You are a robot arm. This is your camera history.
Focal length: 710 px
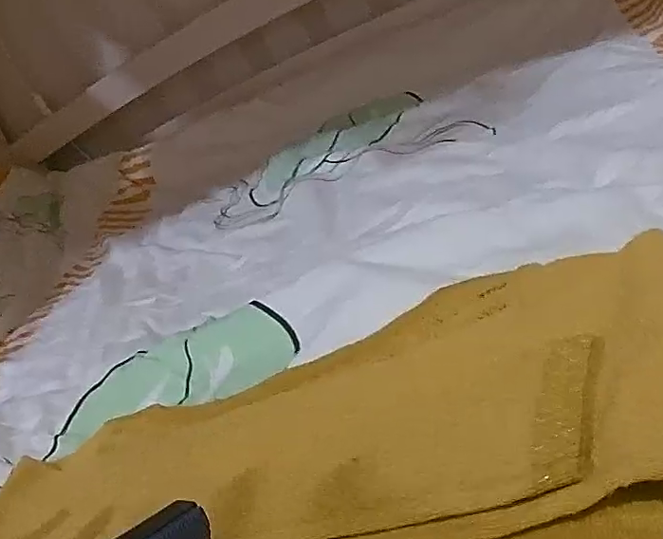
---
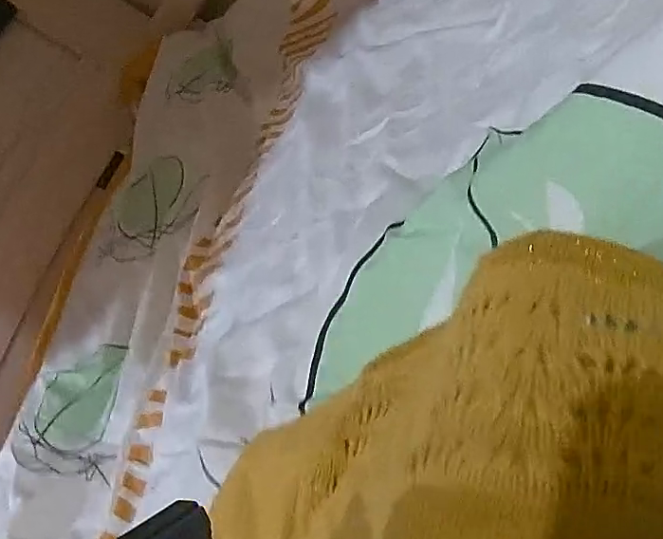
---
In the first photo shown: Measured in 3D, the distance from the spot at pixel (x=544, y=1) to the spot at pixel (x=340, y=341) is 63.8 cm.
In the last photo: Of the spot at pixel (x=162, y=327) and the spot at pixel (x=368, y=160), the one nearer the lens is the spot at pixel (x=368, y=160).
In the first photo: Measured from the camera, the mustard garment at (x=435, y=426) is 24.4 cm away.
